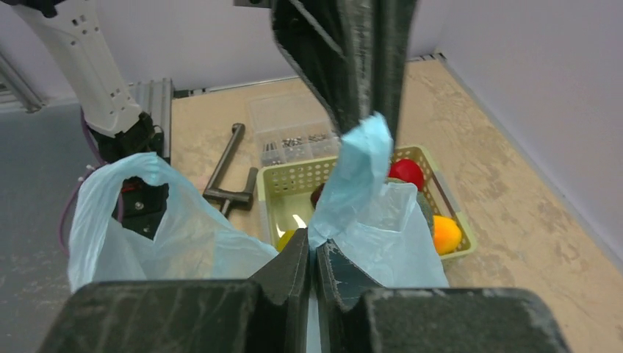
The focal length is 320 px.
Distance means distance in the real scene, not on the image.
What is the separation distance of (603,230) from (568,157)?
142 millimetres

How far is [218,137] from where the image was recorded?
685 millimetres

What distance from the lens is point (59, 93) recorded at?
0.741m

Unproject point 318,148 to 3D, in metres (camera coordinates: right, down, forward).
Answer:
(0.002, -0.065, 0.641)

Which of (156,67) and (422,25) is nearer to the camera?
(156,67)

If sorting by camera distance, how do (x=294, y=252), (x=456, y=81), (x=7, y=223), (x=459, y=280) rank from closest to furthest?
(x=294, y=252), (x=459, y=280), (x=7, y=223), (x=456, y=81)

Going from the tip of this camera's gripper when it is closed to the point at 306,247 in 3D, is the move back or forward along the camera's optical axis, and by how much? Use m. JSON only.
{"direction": "back", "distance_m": 0.034}

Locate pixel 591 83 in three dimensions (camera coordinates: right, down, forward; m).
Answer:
(0.461, -0.163, 0.529)

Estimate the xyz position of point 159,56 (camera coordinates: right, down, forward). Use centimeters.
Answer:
(-37.0, -29.1, 74.0)

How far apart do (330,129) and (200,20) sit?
380 mm

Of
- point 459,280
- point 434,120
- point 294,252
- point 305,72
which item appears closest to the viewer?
point 294,252

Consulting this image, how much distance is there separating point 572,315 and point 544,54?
0.464 meters

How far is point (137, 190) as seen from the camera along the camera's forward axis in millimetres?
582

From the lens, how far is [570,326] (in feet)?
1.517

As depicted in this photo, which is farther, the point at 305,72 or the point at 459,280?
the point at 459,280

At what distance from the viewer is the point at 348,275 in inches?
3.45

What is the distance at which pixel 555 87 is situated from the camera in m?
0.592

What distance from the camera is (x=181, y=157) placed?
2.128 ft

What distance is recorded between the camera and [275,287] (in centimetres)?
7.9

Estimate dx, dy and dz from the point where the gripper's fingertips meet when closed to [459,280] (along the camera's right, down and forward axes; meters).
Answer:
(0.227, 0.132, 0.354)

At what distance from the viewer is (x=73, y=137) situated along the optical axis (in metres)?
0.671

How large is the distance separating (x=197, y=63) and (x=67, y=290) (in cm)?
55.2

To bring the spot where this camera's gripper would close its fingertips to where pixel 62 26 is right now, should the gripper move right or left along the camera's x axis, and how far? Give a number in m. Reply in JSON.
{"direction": "left", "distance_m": 0.279}

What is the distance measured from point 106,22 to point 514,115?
896 millimetres

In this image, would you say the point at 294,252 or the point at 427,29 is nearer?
the point at 294,252

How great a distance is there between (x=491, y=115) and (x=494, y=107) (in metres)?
0.026

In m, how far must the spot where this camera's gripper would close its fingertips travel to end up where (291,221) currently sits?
0.413
